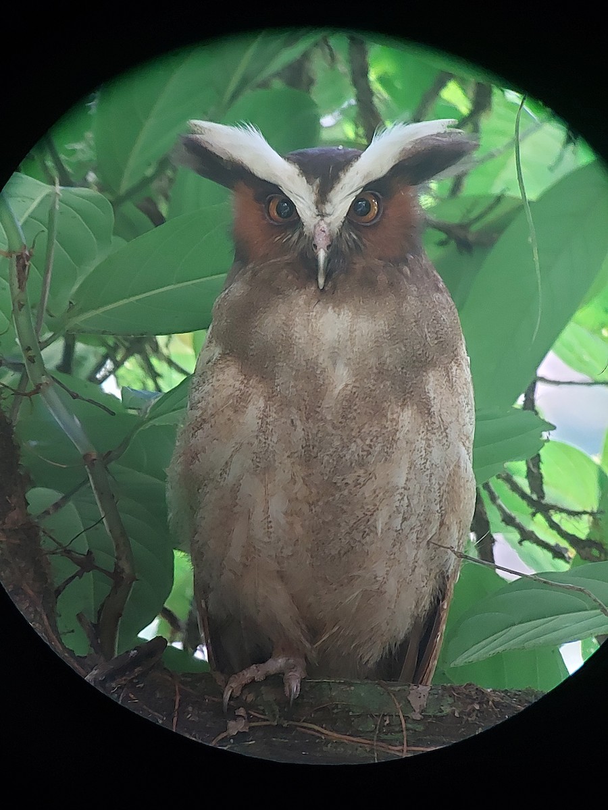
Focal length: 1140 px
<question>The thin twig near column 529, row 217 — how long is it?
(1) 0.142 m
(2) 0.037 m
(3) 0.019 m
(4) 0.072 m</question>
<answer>(1)</answer>
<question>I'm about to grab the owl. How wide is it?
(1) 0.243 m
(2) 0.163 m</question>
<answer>(2)</answer>
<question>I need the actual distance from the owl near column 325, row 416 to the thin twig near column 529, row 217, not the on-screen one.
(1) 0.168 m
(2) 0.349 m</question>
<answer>(1)</answer>
